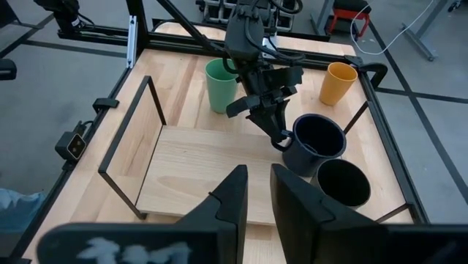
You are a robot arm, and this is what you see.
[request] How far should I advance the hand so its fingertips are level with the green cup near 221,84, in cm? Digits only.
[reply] 44.5
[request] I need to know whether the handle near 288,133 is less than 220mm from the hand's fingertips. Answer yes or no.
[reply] no
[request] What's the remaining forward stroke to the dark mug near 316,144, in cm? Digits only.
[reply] 36.6
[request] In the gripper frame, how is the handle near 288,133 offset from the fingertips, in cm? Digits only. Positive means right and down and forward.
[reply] [8.9, 10.0, 32.0]
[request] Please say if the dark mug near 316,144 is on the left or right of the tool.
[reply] right
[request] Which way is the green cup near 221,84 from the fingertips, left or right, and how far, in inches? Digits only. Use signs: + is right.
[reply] -1.6
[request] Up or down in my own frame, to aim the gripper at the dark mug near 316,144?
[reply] down
